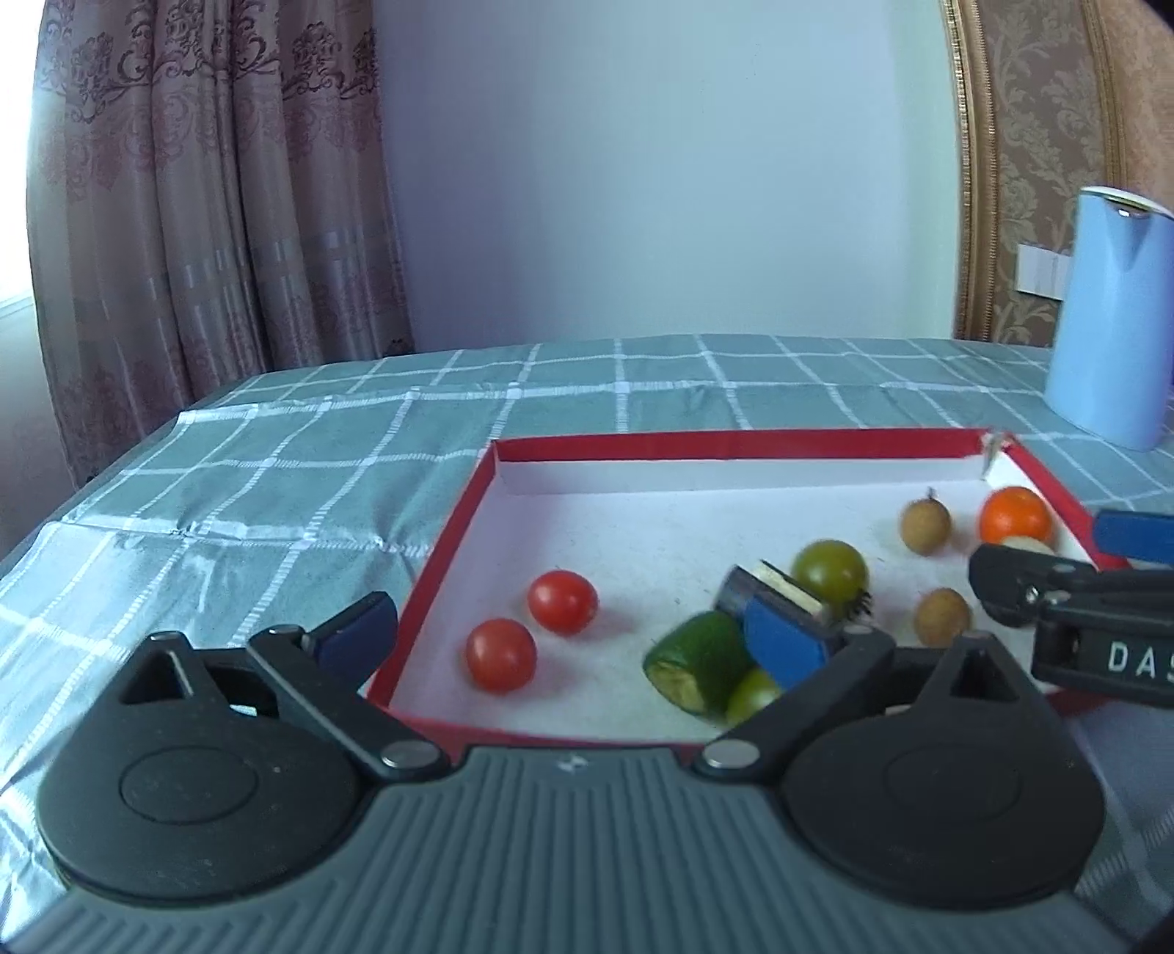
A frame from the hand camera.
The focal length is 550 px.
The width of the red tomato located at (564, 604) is 0.027 m.
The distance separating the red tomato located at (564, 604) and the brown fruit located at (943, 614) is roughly 0.151 m.
